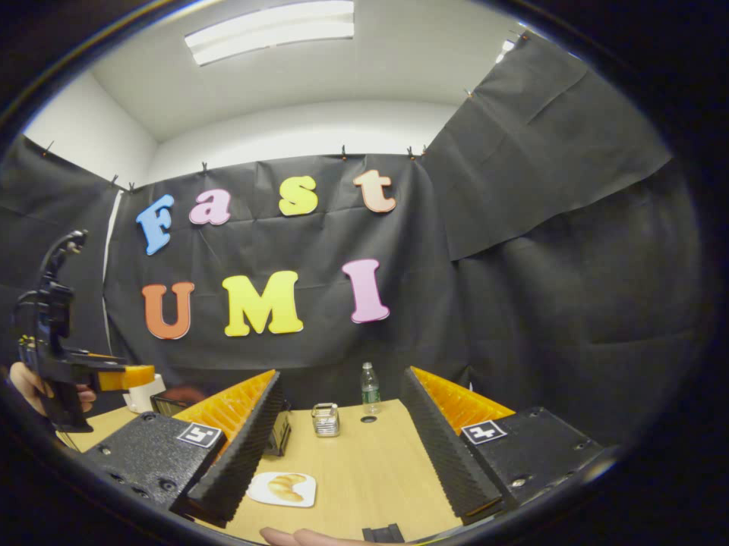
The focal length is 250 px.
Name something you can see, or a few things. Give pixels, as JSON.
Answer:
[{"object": "small white plate", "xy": [299, 499]}]

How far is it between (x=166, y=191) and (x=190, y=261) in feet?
2.048

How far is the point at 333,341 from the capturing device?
0.981 meters

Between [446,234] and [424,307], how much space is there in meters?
0.434

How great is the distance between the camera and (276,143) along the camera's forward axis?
1.667 m

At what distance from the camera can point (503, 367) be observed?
73.5 cm

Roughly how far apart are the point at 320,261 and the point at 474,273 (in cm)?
68.6

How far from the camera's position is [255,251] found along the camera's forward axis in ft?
3.467

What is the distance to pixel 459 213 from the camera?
3.439 ft

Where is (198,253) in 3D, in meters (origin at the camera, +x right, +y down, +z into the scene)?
(-0.806, -0.114, 0.991)

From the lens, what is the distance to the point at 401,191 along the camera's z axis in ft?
4.187

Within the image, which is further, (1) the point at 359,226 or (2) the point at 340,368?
(1) the point at 359,226

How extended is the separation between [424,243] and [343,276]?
0.440 meters

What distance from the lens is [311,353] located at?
953mm

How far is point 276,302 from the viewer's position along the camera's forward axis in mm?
1009

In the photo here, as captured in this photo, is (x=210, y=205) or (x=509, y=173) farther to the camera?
(x=210, y=205)

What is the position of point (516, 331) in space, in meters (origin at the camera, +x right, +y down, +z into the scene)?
(0.531, 0.222, 0.700)

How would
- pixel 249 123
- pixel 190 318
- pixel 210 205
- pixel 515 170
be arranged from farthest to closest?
pixel 249 123 > pixel 210 205 > pixel 190 318 > pixel 515 170
